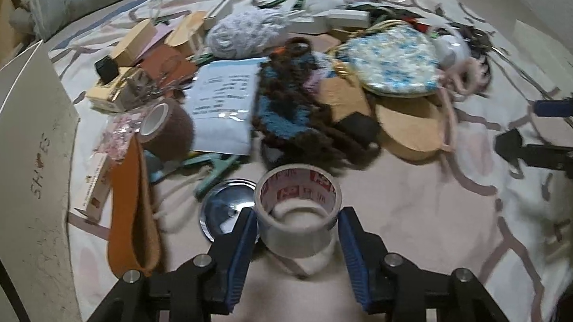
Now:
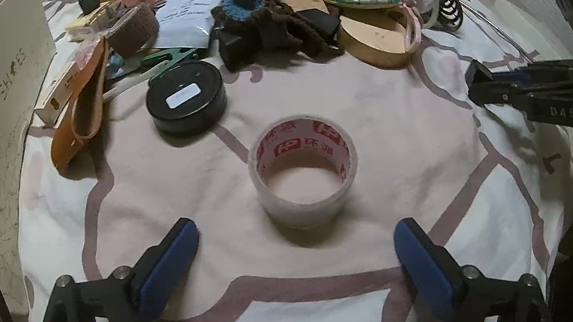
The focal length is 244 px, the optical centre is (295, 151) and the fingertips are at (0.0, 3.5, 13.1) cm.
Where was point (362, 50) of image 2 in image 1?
[398, 148]
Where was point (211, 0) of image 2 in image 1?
[244, 91]
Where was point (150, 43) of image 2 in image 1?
[187, 146]
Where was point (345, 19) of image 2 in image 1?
[382, 109]
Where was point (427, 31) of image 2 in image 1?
[458, 103]
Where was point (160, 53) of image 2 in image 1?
[200, 158]
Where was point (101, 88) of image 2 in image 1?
[149, 209]
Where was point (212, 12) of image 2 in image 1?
[251, 121]
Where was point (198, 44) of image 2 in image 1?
[239, 151]
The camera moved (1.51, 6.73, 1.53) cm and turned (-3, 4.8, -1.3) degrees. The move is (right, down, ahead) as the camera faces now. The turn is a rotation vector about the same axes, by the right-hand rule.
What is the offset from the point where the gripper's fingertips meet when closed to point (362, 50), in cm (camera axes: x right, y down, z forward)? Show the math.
Same point in image 1: (398, 148)
Lens distortion: too large to triangulate
Depth by eye ≈ 16.7 cm
Right of the camera ≈ 5.0 cm
Down from the camera ≈ -7.6 cm
Offset = (right, down, depth) − fingertips = (5.0, -7.6, 16.7) − (0.0, 3.5, 13.1) = (5.0, -11.1, 3.6) cm
Between the fingers? no
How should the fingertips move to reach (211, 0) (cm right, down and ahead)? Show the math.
Same point in image 1: (244, 91)
Lens distortion: too large to triangulate
Depth by eye ≈ 16.6 cm
Right of the camera ≈ -7.0 cm
Down from the camera ≈ -12.6 cm
Offset = (right, down, depth) − fingertips = (-7.0, -12.6, 16.6) − (0.0, 3.5, 13.1) = (-7.0, -16.1, 3.5) cm
Between the fingers? no
